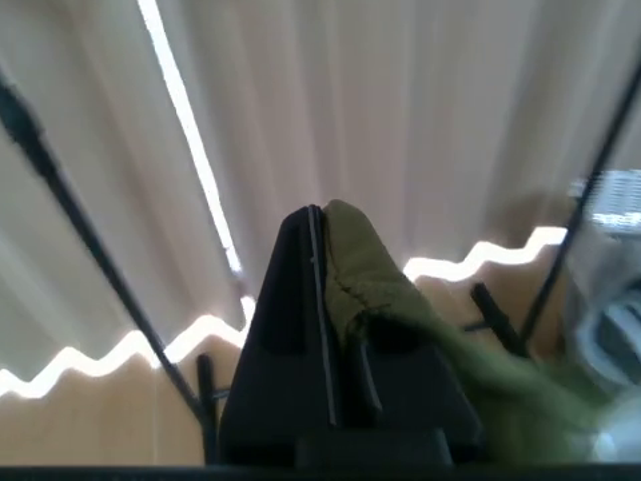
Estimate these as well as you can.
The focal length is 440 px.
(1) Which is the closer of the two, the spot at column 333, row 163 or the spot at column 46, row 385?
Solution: The spot at column 333, row 163.
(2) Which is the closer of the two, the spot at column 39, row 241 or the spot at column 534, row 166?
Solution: The spot at column 39, row 241.
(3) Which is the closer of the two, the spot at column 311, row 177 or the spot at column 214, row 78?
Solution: The spot at column 214, row 78.
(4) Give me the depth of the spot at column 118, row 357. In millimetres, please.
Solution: 1133 mm.
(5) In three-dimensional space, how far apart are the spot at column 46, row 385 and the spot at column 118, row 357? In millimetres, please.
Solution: 202 mm.
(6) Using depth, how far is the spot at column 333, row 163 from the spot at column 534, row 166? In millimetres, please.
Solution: 487 mm.
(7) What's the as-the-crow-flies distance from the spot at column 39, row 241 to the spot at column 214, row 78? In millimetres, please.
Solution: 472 mm.
